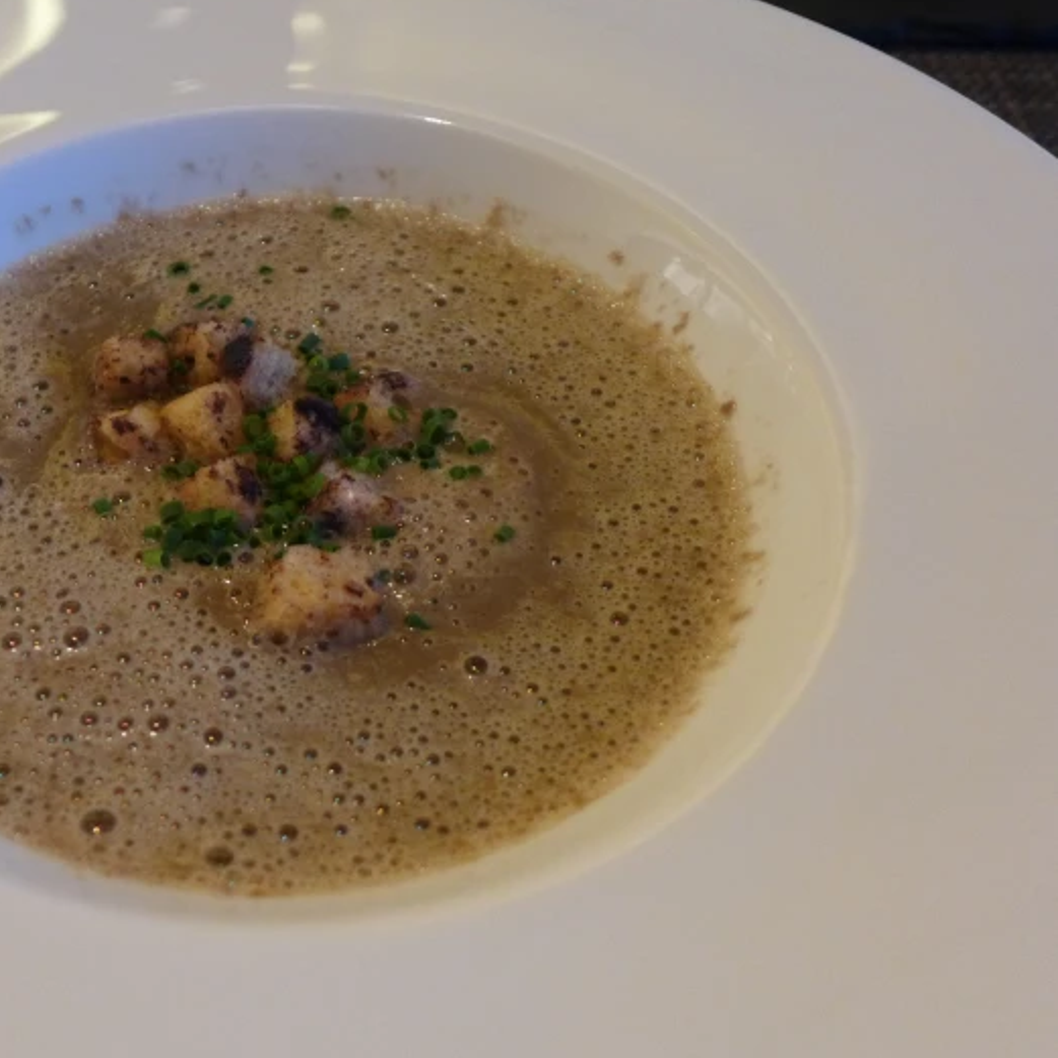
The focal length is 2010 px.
Prompt: How far is the surface at (43, 277) from where the picture was taken?
Response: around 33.7 cm

Prompt: The surface at (210, 833) to the surface at (43, 277), how far?
Response: around 11.7 cm

Prompt: depth from camera for the crouton at (319, 598)
Response: around 27.7 cm

Prompt: How far is the surface at (262, 512) from me, looking through this camera?
Response: around 29.6 cm

Prompt: Say the depth of the surface at (602, 636).
Response: around 28.2 cm

Prompt: Distance from camera to the surface at (210, 833): does it exceed 35 cm?
Response: no

